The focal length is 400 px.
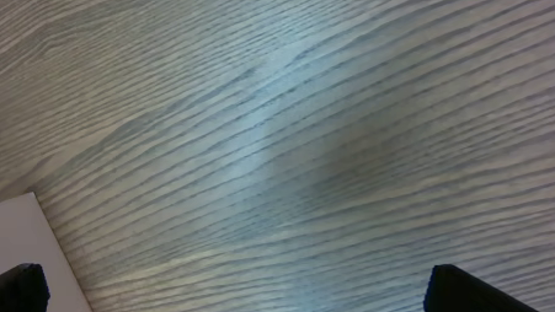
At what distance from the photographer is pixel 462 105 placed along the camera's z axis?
0.29 m

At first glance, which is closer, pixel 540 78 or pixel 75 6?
pixel 540 78

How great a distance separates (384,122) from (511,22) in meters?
0.10

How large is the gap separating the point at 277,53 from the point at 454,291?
0.761ft

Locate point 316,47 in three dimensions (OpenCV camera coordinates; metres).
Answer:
(0.028, -0.079, 0.290)

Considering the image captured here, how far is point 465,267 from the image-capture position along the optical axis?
304 millimetres

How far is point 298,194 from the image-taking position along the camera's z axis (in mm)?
307

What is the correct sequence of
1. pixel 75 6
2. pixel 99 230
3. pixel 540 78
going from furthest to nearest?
pixel 99 230 → pixel 75 6 → pixel 540 78

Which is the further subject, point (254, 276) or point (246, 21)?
point (254, 276)

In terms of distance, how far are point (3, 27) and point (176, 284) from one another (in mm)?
263

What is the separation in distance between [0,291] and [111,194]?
0.862ft

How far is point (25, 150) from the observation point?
32.4cm

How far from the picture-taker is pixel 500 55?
0.28 metres

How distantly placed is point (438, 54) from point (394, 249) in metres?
0.14

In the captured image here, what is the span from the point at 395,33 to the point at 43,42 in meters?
0.28

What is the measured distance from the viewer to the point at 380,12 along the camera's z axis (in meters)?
0.28

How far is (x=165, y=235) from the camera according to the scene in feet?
1.06

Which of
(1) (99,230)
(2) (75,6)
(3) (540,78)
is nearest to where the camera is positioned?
(3) (540,78)

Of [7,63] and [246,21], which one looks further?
[7,63]

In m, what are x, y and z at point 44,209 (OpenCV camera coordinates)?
(-0.204, 0.047, 0.330)

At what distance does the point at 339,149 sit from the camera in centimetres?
30.0

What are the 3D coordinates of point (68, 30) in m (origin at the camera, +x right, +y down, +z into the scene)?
(-0.171, -0.103, 0.304)

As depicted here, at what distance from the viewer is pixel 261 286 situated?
1.054 feet
